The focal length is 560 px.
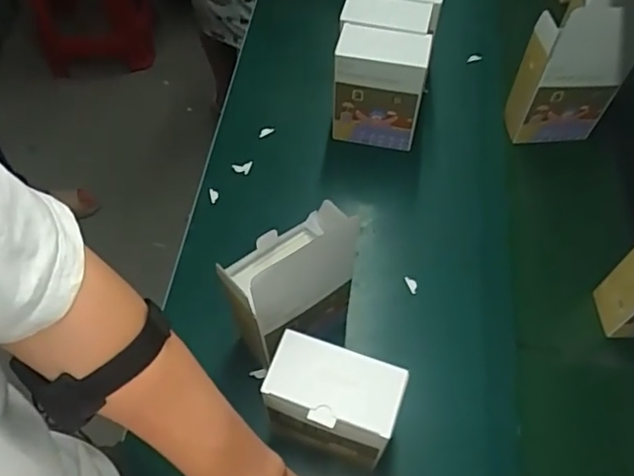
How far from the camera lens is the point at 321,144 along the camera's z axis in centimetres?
85.4

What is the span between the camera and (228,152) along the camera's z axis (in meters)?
0.845

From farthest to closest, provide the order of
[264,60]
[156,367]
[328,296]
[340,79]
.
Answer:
[264,60]
[340,79]
[328,296]
[156,367]

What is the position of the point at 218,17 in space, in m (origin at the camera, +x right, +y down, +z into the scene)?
(-0.231, -0.518, 1.320)

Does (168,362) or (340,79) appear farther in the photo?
(340,79)

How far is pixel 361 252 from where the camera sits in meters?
0.757

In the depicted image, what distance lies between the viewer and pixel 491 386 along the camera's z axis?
668 mm

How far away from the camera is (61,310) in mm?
327

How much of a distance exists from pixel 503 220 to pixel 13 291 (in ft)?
1.978

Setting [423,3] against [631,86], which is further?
[631,86]

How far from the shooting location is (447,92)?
89.3 cm

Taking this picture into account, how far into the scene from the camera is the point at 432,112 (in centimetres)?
88.0

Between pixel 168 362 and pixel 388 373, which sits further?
pixel 388 373

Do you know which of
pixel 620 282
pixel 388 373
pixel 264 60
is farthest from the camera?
pixel 264 60

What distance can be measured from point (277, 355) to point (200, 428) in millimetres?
136

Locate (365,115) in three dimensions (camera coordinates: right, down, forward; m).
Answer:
(0.069, -0.175, 0.802)

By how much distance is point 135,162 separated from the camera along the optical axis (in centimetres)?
207.4

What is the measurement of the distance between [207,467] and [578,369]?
18.94 inches

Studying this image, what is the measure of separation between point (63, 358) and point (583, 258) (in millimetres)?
774

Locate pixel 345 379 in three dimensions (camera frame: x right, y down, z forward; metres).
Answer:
(0.026, 0.126, 0.499)

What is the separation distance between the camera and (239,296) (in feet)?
1.747

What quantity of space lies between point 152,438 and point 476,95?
2.337ft

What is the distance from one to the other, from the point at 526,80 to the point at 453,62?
6.51 inches
